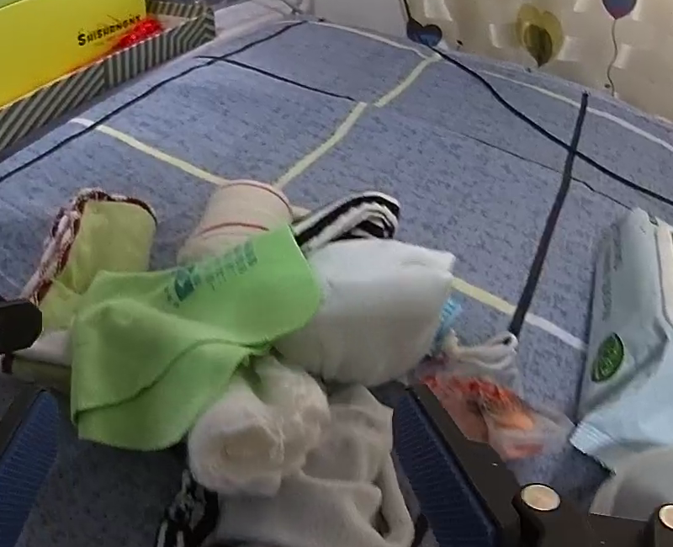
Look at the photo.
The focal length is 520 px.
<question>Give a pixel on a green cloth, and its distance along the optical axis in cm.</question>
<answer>(191, 330), 16.8 cm</answer>
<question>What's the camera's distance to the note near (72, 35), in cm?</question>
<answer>Not visible</answer>
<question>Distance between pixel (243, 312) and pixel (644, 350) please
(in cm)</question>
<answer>16.6 cm</answer>
